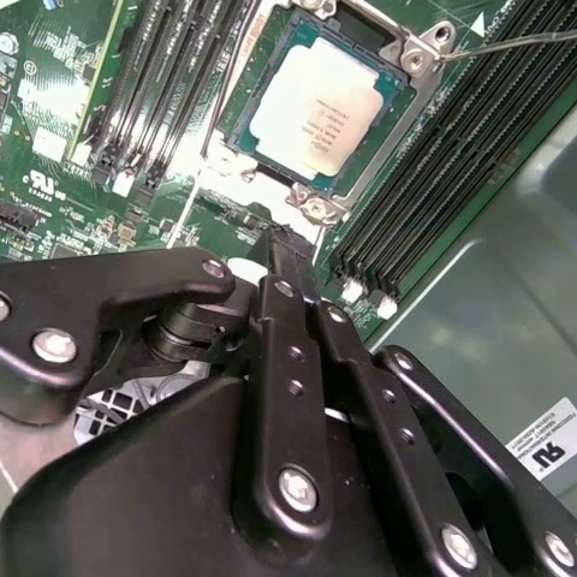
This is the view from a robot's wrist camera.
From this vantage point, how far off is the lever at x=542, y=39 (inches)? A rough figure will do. 7 inches.
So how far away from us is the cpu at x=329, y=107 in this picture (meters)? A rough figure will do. 0.19 meters.
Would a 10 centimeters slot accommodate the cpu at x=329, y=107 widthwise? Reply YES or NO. YES.
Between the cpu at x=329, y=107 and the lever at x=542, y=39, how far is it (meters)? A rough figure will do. 0.08 meters.
